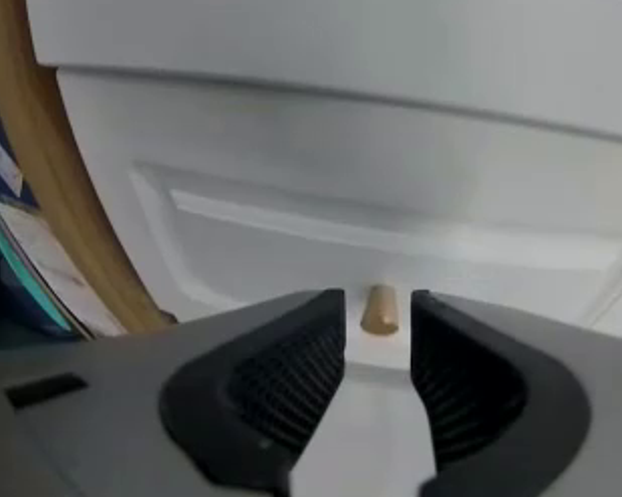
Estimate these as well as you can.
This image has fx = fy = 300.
What depth does the camera see the spot at column 270, row 330 at?
Answer:
0.085 meters
distance from camera to the spot at column 377, row 224?
Answer:
0.134 meters
Which one is more distant from the lens: the spot at column 166, row 234 or the spot at column 409, row 419?
Answer:
the spot at column 409, row 419
Who is nearer to the camera, the spot at column 502, row 212 or the spot at column 284, row 262?
Answer:
the spot at column 502, row 212
Using depth, how far is the spot at column 502, row 212 from the spot at column 284, row 262?
Answer:
0.114 meters
does the spot at column 202, row 155 sit further than 0.068 meters away from the lens
Return a boolean.
Answer:
true
Measure how far the spot at column 166, row 234 and the spot at column 202, row 155 are from each other.
Answer:
0.079 meters
